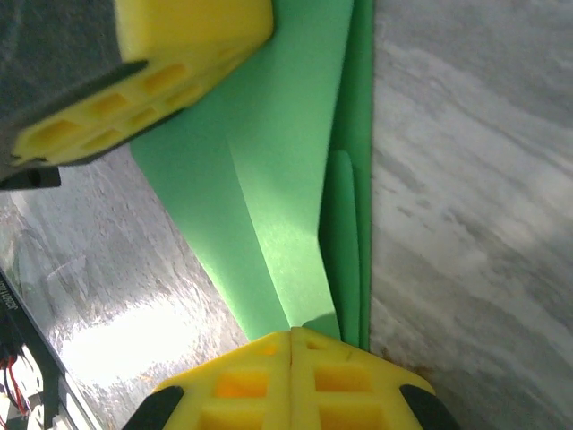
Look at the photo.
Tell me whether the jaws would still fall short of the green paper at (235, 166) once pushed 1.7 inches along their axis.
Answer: No.
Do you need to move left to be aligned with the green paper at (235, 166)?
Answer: Yes.
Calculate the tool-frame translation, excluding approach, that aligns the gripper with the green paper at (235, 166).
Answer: Left by 0.6 inches and up by 1.7 inches.
